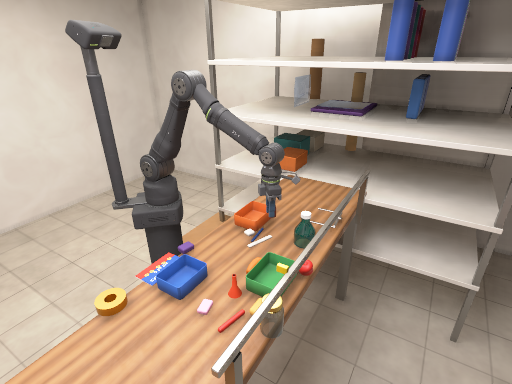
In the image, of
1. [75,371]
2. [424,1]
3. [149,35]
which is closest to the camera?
[75,371]

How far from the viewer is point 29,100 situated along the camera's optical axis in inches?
105.30

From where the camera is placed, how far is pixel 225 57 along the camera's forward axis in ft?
10.043

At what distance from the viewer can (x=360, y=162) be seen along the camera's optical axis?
2151 millimetres

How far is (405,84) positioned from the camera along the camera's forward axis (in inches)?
82.75

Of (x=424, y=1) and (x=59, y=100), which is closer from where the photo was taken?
(x=424, y=1)

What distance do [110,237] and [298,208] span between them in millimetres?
1909

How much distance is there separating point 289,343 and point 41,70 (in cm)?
303.7

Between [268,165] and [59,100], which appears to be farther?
[59,100]

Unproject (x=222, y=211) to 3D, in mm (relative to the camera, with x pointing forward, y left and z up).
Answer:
(2293, 255, -148)

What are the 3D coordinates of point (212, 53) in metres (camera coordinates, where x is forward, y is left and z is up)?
(1.824, 0.263, 0.838)

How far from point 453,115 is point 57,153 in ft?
11.019

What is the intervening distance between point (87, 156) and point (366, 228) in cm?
289.1

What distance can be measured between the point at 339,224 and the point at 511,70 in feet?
2.870

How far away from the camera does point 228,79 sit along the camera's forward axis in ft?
10.299

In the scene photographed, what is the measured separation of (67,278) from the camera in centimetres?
218.0

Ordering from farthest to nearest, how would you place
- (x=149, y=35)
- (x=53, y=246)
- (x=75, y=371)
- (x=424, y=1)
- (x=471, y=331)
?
(x=149, y=35) > (x=53, y=246) > (x=424, y=1) > (x=471, y=331) > (x=75, y=371)

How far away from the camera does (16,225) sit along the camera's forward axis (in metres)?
2.804

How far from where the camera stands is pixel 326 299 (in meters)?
1.977

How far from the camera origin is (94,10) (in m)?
2.969

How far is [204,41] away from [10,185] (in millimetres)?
2278

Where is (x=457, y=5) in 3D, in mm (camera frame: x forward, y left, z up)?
(1300, -869, 804)

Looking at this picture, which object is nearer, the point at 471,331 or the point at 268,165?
the point at 268,165
